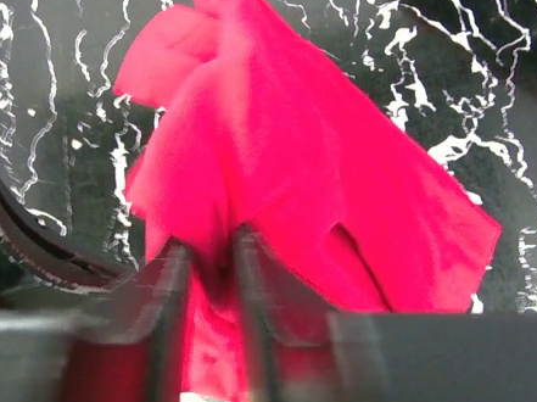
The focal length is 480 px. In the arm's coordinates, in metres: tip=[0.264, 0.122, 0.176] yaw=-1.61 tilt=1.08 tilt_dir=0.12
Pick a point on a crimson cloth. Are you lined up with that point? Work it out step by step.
Crimson cloth: pixel (268, 143)
Where the gripper would land if lowered straight down: (212, 234)
Offset right in the picture ≈ 0.019 m
Offset up in the picture ≈ 0.027 m
Picture right, in the arm's axes = (cos(yaw), sin(yaw)) = (cos(-1.61), sin(-1.61)) = (-0.039, -0.999)
Picture up, in the arm's axes = (-sin(yaw), cos(yaw)) = (0.999, -0.039)
Move = offset right · picture right + offset up · picture up = 0.019 · (-0.039, -0.999) + 0.027 · (0.999, -0.039) = (0.026, -0.020) m
New position = tip + move = (0.264, 0.122) + (0.026, -0.020) = (0.290, 0.102) m
Distance to move = √(0.026² + (-0.020)²) = 0.033 m
Lined up (within 0.02 m)? 0.033 ≥ 0.02, so no
